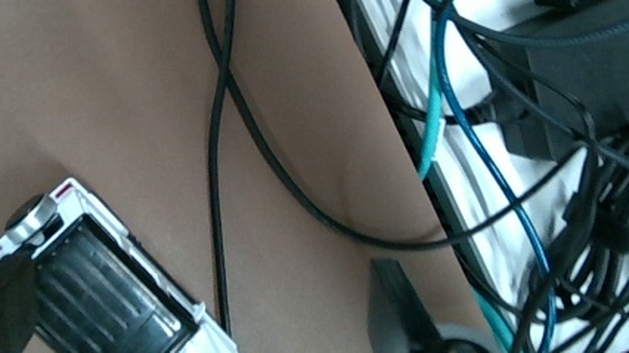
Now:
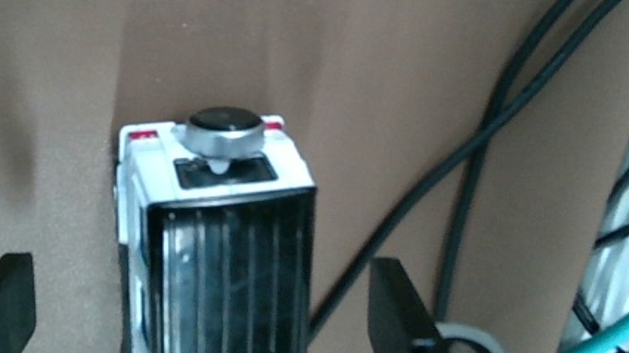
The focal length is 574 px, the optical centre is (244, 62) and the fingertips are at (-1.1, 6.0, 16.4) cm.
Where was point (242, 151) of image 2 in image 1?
[44, 221]
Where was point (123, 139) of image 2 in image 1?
out of view
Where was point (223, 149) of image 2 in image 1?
[32, 229]
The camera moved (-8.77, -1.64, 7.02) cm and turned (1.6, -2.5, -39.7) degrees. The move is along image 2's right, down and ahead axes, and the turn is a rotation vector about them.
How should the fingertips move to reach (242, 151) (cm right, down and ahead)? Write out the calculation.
In image 1: (44, 221)
Lens distortion: small
Corrected for the turn = (44, 221) rotated by (-1.6, 2.5, 39.7) degrees = (9, 80)
Shift in x = 9 − 242 = -233 px
Pixels from centre = 9 − 244 = -235 px
Depth = (focal length × move right − pixels from centre × move ahead) ÷ shift = (574 × (-8.77) − (-235) × 7.02) ÷ (-233) = (-5033.98 − (-1649.7)) ÷ (-233) = -3384.28 ÷ (-233) = 14.5 cm
Right of the camera = (x − centre x) × depth ÷ focal length = (242 − 244) × 14.5 ÷ 574 = -0.1 cm
Down from the camera = (y − centre y) × depth ÷ focal length = (151 − 62) × 14.5 ÷ 574 = 2.2 cm
Offset = (right, down, depth) − fingertips = (-0.1, 2.2, 14.5) − (-1.1, 6.0, 16.4) = (1.0, -3.8, -1.9) cm
Between the fingers? no
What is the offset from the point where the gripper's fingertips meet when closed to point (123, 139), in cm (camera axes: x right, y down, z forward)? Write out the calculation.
In image 1: out of view, so can't triangulate
Depth by eye ≈ 16.6 cm
Right of the camera = (x − centre x) × depth ÷ focal length = (123 − 244) × 16.6 ÷ 574 = -3.5 cm
Down from the camera = (y − centre y) × depth ÷ focal length = (139 − 62) × 16.6 ÷ 574 = 2.2 cm
Offset = (right, down, depth) − fingertips = (-3.5, 2.2, 16.6) − (-1.1, 6.0, 16.4) = (-2.4, -3.8, 0.2) cm
Between the fingers? no
